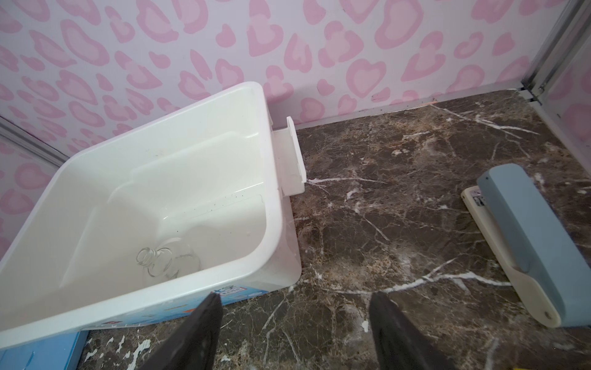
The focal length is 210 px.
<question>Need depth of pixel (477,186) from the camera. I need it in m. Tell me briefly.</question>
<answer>Roughly 0.282 meters.</answer>
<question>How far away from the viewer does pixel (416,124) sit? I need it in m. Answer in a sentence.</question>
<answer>Pixel (416,124) sits about 0.377 meters away.</answer>
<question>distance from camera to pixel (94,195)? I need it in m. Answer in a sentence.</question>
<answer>It's about 0.326 meters away.</answer>
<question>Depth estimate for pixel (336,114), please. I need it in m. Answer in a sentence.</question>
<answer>I'd estimate 0.472 meters.</answer>
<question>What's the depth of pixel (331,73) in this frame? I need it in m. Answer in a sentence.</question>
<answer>It's roughly 0.401 meters from the lens.</answer>
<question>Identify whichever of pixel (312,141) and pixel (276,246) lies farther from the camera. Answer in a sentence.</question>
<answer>I'd go with pixel (312,141).</answer>
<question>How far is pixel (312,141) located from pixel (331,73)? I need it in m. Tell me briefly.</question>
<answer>Around 0.124 meters, point to point.</answer>
